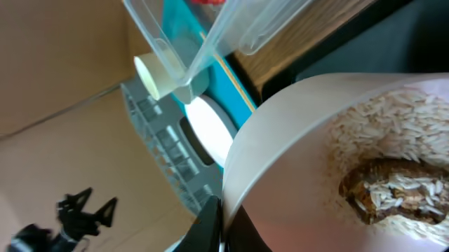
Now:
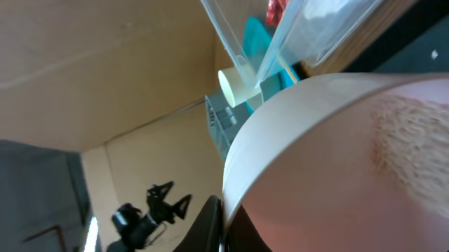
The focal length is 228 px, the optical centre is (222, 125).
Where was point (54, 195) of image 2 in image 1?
out of view
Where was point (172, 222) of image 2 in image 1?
[97, 233]
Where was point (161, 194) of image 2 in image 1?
[77, 206]
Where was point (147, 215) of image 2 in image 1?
[61, 233]
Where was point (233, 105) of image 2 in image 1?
[157, 97]
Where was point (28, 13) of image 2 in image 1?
out of view
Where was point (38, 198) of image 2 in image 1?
out of view
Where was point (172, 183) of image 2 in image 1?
[90, 189]
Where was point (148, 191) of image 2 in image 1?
[59, 204]
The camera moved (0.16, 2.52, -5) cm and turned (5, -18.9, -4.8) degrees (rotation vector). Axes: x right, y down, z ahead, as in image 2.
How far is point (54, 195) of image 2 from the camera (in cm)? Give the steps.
In image 1: out of view, so can't triangulate
Depth by eye ≈ 239.9 cm
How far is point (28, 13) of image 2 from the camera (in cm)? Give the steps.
In image 1: out of view, so can't triangulate
Depth by eye ≈ 41.4 cm
